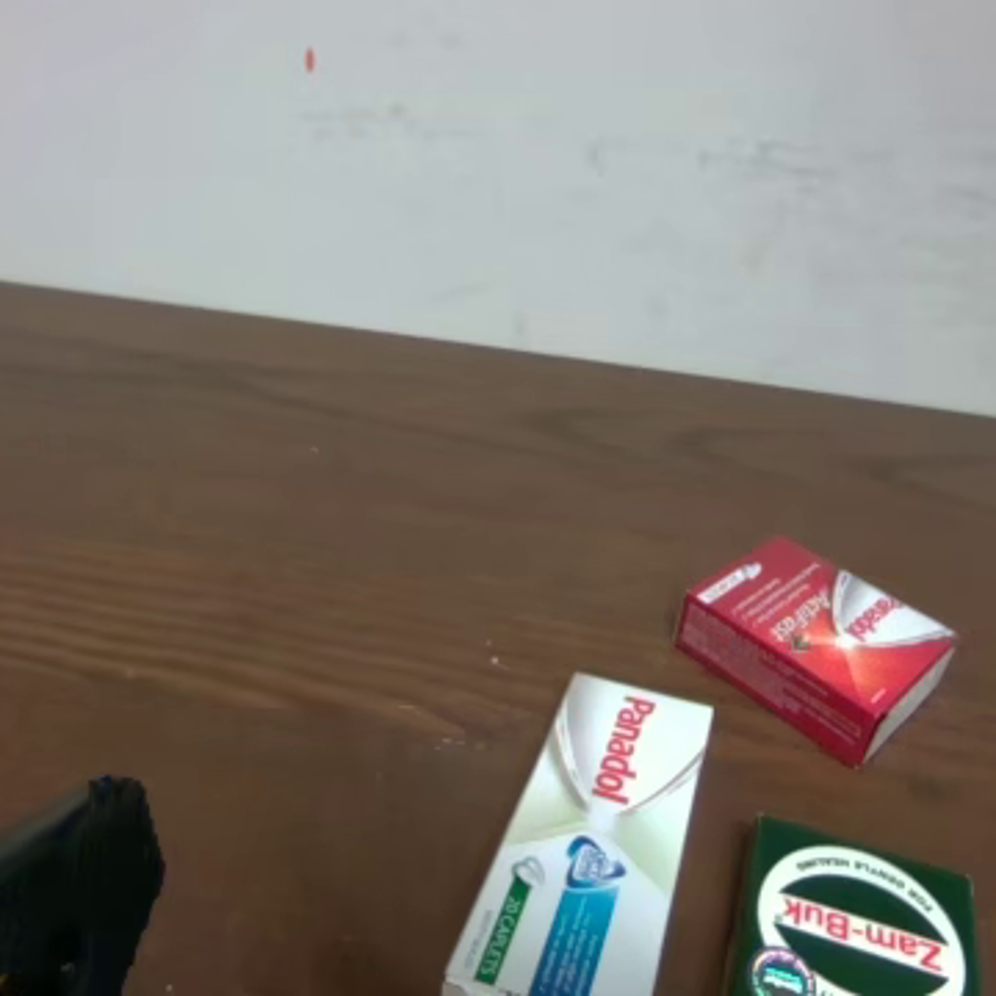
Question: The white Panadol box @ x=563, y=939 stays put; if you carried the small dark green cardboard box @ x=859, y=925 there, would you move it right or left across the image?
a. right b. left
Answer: b

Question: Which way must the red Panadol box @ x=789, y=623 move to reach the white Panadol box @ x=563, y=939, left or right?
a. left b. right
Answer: a

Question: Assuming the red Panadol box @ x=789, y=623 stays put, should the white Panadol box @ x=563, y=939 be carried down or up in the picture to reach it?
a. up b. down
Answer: a

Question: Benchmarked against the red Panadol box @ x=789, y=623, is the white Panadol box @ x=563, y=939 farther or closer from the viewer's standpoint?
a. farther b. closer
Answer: b

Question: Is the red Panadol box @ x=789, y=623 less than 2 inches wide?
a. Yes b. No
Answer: b

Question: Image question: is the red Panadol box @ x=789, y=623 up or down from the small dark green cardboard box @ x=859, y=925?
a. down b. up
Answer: b

